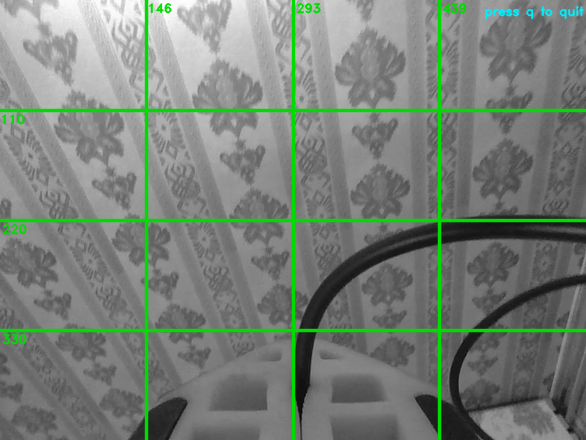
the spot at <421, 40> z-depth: 33.5cm
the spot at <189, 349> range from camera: 50.5cm
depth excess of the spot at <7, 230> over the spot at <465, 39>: 6.3cm
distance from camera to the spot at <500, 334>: 53.4cm
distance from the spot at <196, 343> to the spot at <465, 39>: 48.5cm
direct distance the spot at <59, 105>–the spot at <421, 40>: 35.2cm
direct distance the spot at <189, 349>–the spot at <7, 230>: 26.8cm
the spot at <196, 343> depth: 50.0cm
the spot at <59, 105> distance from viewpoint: 34.1cm
